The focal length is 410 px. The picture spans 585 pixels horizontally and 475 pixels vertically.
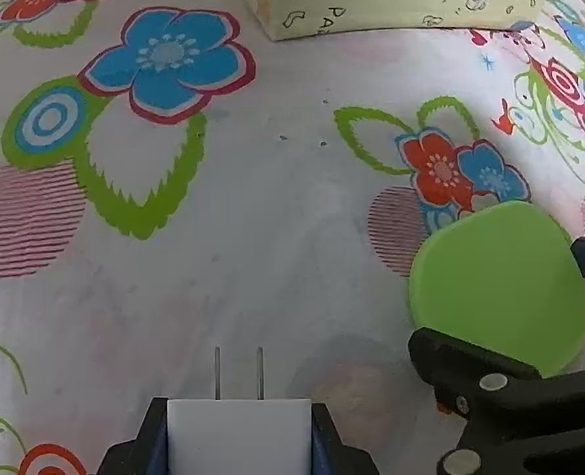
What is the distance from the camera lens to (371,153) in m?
0.17

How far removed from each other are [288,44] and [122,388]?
178 millimetres

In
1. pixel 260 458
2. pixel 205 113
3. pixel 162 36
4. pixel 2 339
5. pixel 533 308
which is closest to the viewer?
pixel 260 458

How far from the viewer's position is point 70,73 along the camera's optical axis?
176 millimetres

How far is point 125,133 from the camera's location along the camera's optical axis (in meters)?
0.16

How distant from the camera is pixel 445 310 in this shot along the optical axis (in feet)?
0.44

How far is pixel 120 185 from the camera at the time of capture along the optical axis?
0.15m

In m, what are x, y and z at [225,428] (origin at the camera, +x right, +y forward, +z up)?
(-0.016, 0.094, -0.049)

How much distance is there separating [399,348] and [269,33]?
0.16 meters

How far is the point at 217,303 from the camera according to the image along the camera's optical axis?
0.439 ft

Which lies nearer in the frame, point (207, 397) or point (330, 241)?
point (207, 397)

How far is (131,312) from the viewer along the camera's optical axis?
0.13 meters

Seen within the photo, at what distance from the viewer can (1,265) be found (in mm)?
129

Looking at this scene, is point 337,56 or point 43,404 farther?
point 337,56

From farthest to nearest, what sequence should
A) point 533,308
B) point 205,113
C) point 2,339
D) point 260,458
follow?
1. point 205,113
2. point 533,308
3. point 2,339
4. point 260,458

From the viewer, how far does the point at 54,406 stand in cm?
11.1

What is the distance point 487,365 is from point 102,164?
156 mm

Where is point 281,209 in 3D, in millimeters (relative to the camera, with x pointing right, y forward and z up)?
(-4, 152, 11)

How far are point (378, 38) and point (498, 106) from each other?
76 millimetres

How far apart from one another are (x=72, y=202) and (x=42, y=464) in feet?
0.33

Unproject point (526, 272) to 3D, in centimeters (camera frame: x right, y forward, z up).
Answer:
(9.7, 14.7, -1.0)

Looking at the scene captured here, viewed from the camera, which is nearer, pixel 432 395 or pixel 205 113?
pixel 432 395

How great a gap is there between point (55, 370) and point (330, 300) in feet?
0.33
